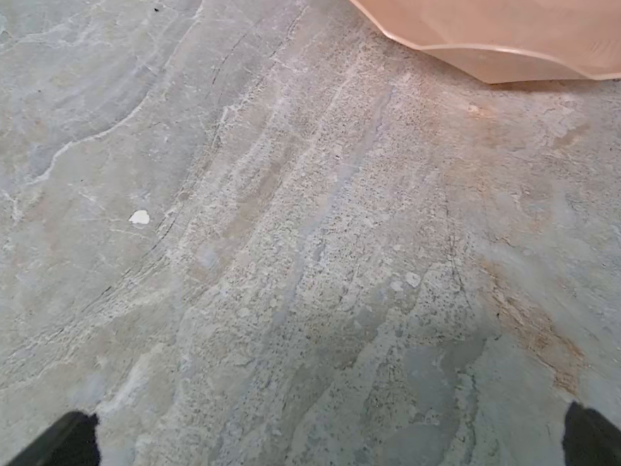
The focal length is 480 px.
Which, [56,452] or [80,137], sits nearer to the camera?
[56,452]

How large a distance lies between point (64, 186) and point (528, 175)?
0.223 meters

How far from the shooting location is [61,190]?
22.6 centimetres

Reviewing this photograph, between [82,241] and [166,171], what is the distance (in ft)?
0.155

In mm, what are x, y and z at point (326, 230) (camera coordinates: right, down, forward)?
(8, -2, 214)

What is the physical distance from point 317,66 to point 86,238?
151 millimetres

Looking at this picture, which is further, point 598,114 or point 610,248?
point 598,114

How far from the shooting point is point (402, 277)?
0.665ft

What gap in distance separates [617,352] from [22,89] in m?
0.310

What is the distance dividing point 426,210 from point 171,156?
0.127m

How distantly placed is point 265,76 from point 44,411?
0.592 feet

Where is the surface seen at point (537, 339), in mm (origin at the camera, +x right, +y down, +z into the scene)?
(88, 37, 189)

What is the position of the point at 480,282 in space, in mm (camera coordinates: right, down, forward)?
(71, 18, 201)

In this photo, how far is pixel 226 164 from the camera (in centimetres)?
23.4

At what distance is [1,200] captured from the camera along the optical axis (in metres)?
0.223

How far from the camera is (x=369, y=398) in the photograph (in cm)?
17.9

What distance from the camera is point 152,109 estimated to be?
25.4cm

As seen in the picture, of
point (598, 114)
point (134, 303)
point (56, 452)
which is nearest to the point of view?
point (56, 452)

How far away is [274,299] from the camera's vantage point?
0.198 metres

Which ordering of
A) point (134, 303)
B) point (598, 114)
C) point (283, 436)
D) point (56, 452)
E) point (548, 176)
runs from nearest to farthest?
point (56, 452)
point (283, 436)
point (134, 303)
point (548, 176)
point (598, 114)

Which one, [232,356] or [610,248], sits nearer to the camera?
[232,356]

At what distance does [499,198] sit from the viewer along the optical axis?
22.2 cm

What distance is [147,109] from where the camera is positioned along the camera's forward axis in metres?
0.254
